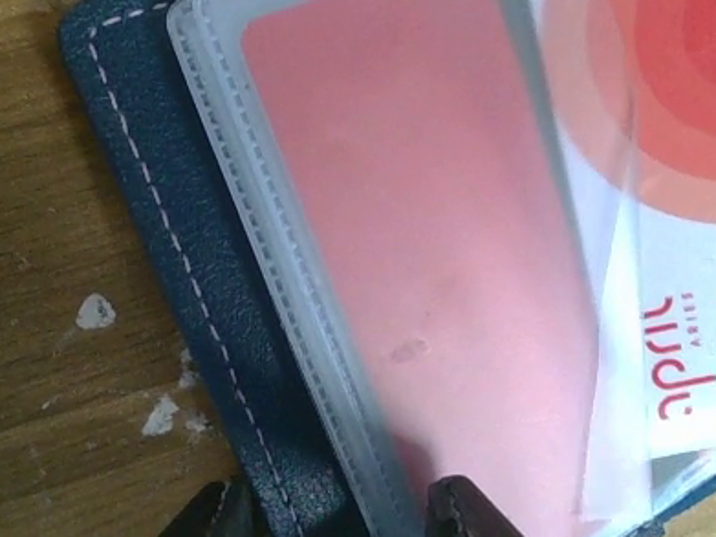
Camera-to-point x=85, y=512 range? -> Around 9.0 centimeters.
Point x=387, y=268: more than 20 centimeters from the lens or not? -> No.
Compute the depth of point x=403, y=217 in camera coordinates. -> Around 9.5 centimeters.
